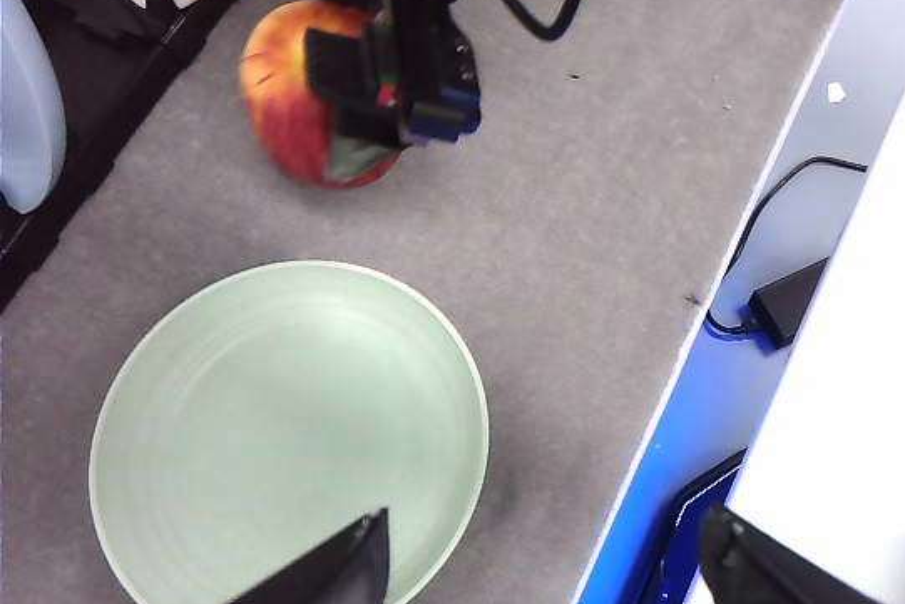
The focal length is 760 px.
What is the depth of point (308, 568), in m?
0.106
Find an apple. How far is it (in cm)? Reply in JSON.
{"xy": [303, 101], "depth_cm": 37.9}
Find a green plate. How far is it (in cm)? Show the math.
Position in the image: (286, 435)
Endpoints: (90, 452), (489, 430)
Size in pixels = √((489 - 90)² + (452 - 430)²) = 400 px
Physical size ≈ 20.0 cm
Distance from the camera = focal length × physical size / size in pixels = 760 × 20.0 / 400 = 38.0 cm
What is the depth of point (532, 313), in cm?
42.1
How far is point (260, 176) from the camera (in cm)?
45.6
